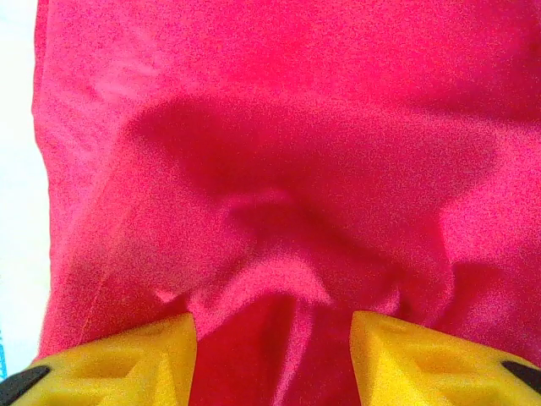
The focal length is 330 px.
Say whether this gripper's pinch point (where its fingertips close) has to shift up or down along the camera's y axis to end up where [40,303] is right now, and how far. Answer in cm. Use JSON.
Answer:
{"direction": "down", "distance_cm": 8.6}

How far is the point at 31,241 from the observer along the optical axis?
0.396 meters

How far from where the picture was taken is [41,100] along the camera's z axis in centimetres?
29.9

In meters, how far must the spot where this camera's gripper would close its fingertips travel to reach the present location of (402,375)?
0.040

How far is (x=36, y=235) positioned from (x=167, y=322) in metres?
0.389

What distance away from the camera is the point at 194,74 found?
211 millimetres

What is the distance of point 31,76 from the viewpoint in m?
0.350

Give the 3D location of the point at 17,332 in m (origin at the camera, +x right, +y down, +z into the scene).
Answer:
(-0.348, 0.180, 0.460)

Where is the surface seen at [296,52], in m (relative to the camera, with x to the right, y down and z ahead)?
(0.016, -0.080, 0.174)

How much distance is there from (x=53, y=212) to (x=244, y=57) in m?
0.284

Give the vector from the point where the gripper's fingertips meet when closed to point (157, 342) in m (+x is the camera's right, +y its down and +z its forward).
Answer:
(-0.025, -0.005, -0.020)

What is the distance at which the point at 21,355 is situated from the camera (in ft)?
1.510

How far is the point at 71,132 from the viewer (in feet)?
0.985

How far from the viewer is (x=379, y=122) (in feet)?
0.466

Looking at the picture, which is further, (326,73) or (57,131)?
(57,131)

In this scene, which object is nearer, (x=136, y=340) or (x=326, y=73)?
(x=136, y=340)

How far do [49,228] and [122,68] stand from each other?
0.703 feet

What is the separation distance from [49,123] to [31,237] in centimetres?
16.5

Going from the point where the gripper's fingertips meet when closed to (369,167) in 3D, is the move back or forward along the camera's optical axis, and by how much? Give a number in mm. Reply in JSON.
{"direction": "forward", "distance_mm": 52}

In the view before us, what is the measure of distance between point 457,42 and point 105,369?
6.44 inches

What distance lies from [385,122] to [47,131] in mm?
314

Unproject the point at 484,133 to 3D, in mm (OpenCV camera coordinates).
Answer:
(87, -28, 131)

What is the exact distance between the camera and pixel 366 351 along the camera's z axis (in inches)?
3.12

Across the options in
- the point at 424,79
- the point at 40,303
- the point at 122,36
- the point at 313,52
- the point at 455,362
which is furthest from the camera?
the point at 40,303

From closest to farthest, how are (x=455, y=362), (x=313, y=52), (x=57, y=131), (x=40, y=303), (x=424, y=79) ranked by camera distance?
(x=455, y=362) → (x=424, y=79) → (x=313, y=52) → (x=57, y=131) → (x=40, y=303)

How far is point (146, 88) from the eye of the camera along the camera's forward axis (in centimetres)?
23.9

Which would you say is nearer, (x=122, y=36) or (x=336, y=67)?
(x=336, y=67)
